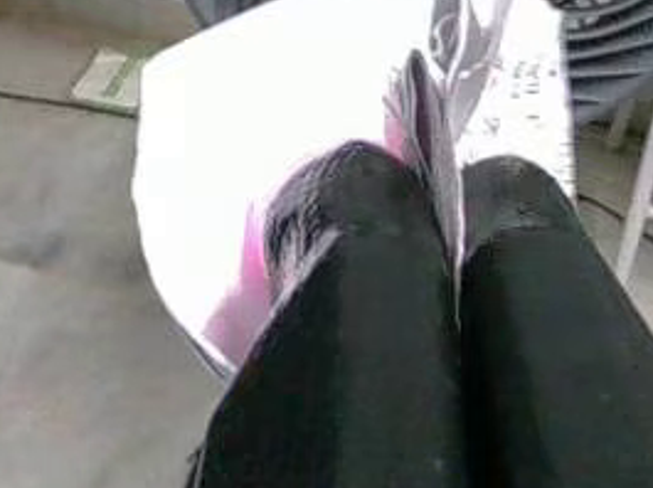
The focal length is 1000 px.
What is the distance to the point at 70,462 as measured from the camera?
0.94 metres

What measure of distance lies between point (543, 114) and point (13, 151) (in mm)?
1181

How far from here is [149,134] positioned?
12.6 cm

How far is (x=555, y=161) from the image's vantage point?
0.11 metres

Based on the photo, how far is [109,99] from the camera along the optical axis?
1.29m

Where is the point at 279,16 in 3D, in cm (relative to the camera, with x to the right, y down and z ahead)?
(-0.6, -3.0, 13.2)

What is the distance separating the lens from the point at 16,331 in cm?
103.6

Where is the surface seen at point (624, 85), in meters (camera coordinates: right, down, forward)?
(0.137, -0.073, 0.453)

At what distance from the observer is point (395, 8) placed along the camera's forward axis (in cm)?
12.9

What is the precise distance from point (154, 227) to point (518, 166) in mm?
44

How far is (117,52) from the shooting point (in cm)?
135.9

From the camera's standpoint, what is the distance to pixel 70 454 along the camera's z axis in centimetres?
94.8

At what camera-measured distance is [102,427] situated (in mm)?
969

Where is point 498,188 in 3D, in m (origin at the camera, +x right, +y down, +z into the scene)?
(0.016, -0.005, 0.093)
